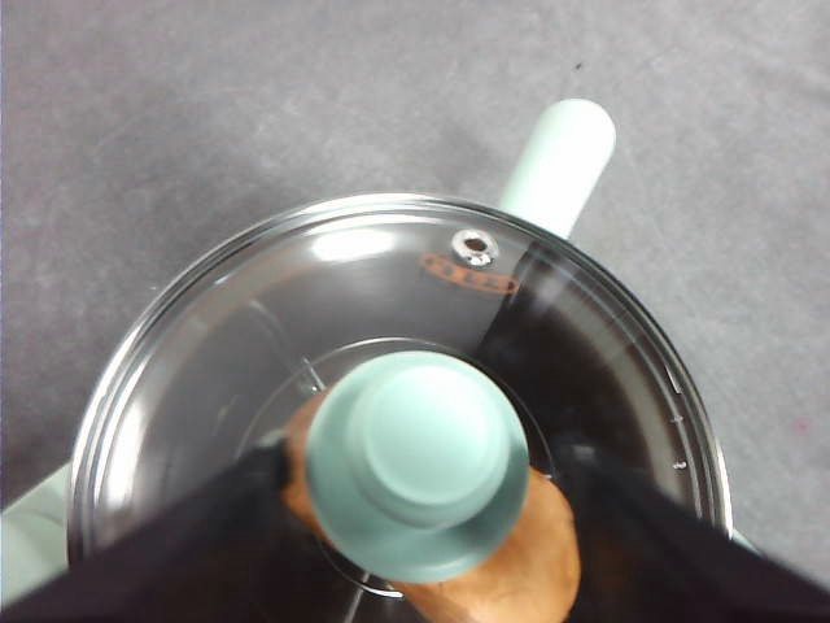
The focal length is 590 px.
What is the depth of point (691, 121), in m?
0.391
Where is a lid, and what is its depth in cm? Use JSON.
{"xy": [388, 390], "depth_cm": 11.1}
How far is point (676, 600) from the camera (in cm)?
7.7
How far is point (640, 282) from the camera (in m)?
0.341
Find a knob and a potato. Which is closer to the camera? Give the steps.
Knob: pixel (415, 460), depth ≈ 10.7 cm
Potato: pixel (520, 566), depth ≈ 12.8 cm
Compare the depths: 10.7 < 12.8
Closer: knob
